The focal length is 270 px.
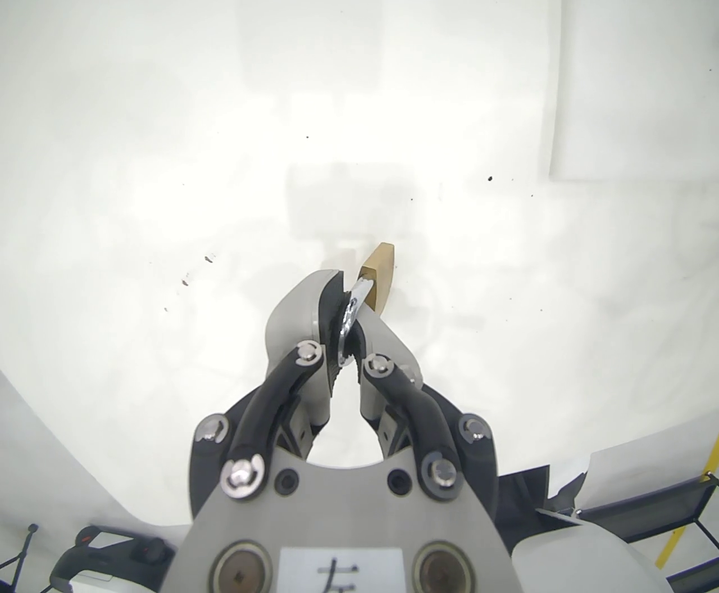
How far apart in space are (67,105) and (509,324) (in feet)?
0.959

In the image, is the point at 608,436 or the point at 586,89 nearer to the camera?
the point at 586,89

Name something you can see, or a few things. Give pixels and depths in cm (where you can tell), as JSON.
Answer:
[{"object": "tabletop", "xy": [168, 141], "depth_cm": 13.7}, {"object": "brass padlock", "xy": [378, 273]}]

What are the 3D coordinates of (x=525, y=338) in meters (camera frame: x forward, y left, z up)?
(0.183, -0.122, -0.029)

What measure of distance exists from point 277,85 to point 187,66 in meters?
0.046

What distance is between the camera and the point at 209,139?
0.137 meters

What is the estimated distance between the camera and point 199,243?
0.522 ft

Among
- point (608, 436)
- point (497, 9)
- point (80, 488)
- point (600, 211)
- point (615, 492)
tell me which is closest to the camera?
point (497, 9)

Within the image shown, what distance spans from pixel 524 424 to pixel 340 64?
27.9 centimetres

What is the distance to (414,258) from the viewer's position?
0.529 ft

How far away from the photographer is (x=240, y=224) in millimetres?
155

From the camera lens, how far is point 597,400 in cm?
20.4

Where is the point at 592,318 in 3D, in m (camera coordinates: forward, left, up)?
(0.175, -0.166, -0.015)

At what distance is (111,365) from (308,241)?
184mm

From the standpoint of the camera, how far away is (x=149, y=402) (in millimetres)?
210

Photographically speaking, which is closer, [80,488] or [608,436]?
[608,436]

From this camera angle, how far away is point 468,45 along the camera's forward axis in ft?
0.392

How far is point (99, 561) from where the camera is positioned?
97.5 cm
